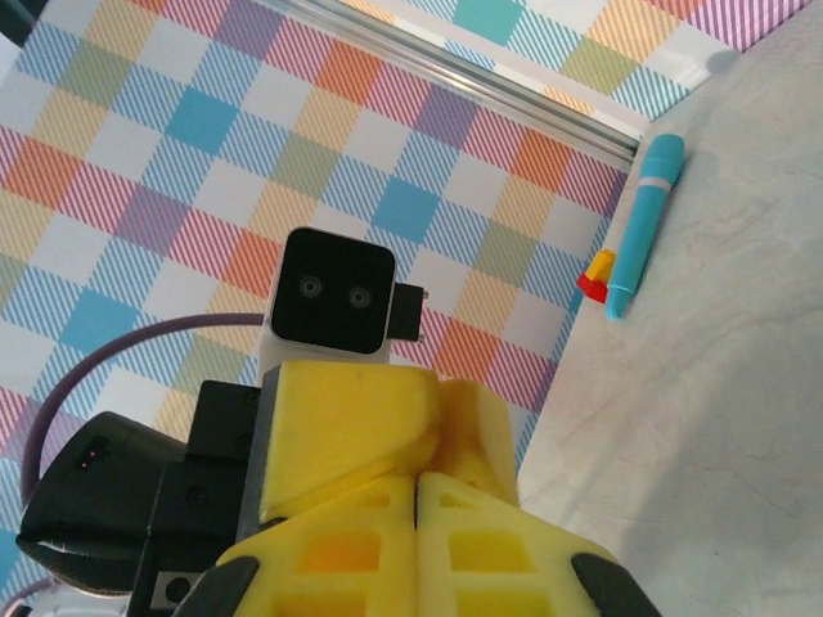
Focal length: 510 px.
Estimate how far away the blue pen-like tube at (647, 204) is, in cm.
62.0
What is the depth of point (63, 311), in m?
0.734
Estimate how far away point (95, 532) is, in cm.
18.5
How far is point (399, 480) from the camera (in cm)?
8.5
